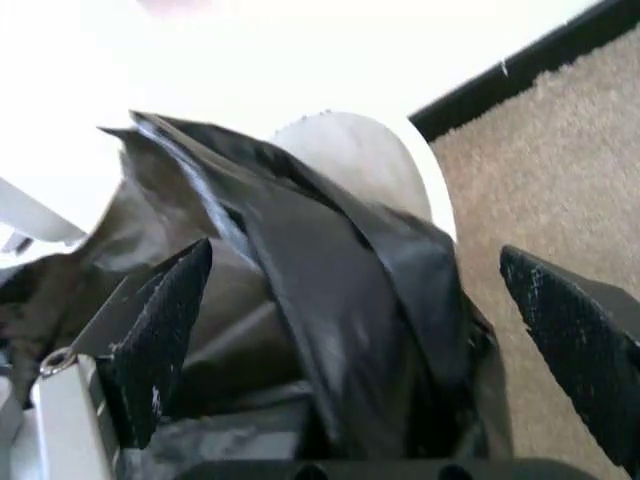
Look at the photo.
range delta the point at <514, 226> minus the bin @ <360, 161>:
0.153 metres
range delta the point at <55, 209> minus the point at <294, 26>:
0.212 metres
range delta the point at <560, 121> minus the point at <519, 412>:
0.082 metres
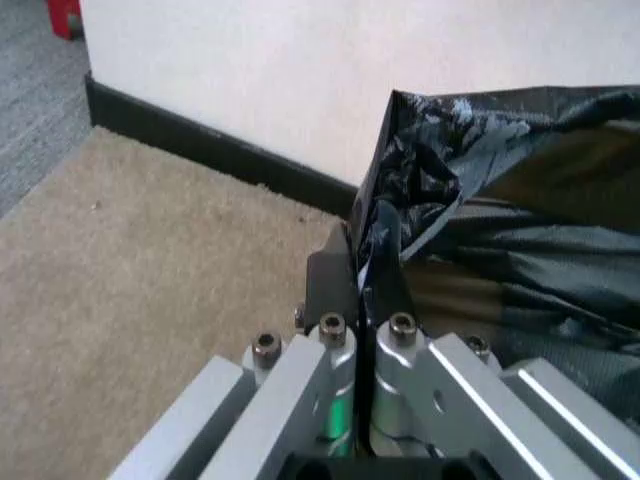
range delta the point at <156, 85> minus the point at <62, 433>:
0.180 metres
range delta the point at <475, 41> minus the point at <247, 388>:
0.290 metres
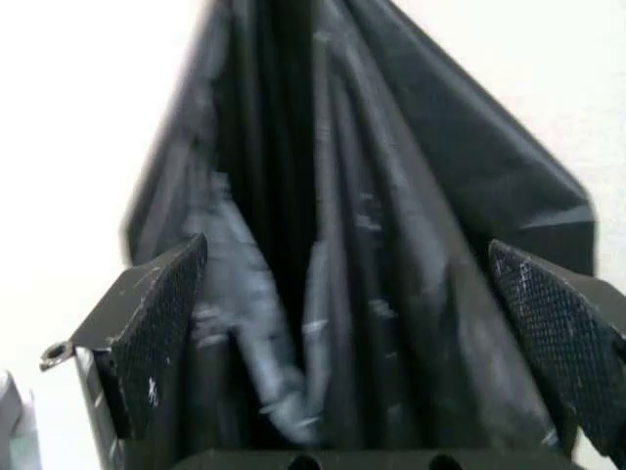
range delta the point at <24, 241> minus the point at <507, 131>:
0.155 metres
